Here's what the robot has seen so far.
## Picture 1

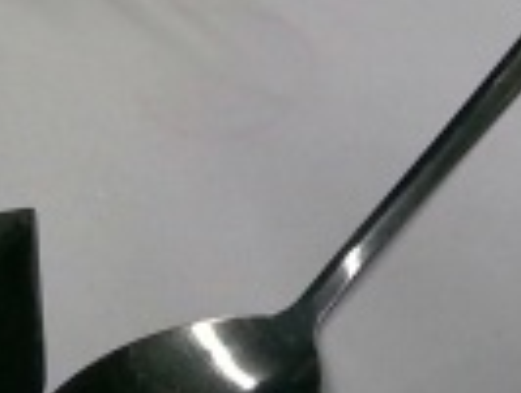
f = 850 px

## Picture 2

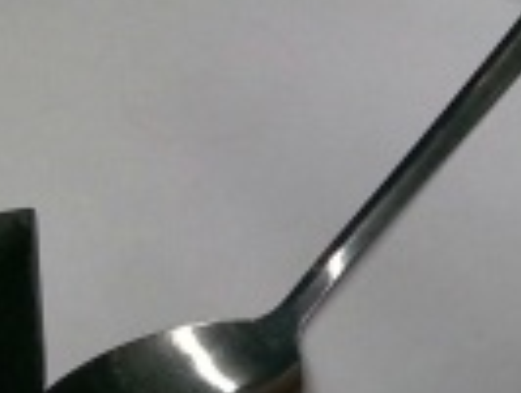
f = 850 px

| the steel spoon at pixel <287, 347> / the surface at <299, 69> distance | 70 millimetres. |
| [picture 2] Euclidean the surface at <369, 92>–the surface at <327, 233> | 38 millimetres. |
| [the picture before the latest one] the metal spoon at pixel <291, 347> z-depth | 138 millimetres. |
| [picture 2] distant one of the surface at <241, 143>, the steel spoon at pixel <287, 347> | The surface at <241, 143>. |
